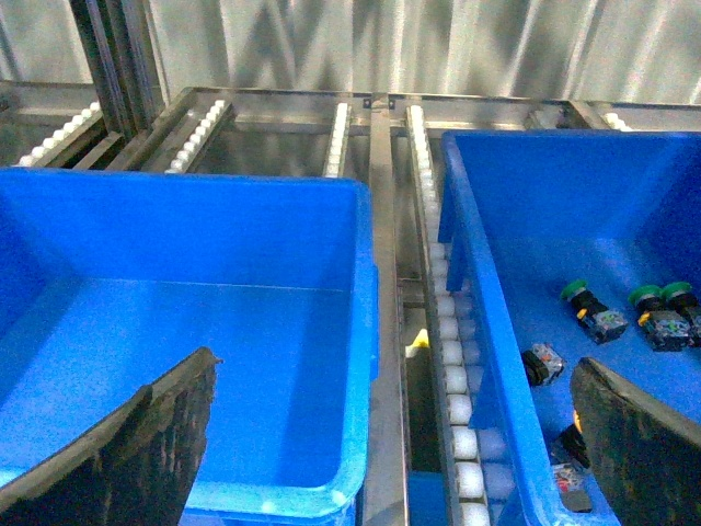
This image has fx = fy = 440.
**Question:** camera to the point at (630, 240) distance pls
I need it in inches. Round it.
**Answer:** ~26 in

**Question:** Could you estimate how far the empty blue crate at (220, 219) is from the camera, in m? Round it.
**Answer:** ~0.50 m

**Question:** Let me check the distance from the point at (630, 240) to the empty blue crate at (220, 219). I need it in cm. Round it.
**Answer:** ~60 cm

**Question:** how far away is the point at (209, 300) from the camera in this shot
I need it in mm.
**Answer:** ~545 mm

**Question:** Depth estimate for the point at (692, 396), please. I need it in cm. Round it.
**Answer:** ~46 cm

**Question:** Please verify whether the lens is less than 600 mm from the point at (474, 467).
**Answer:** yes

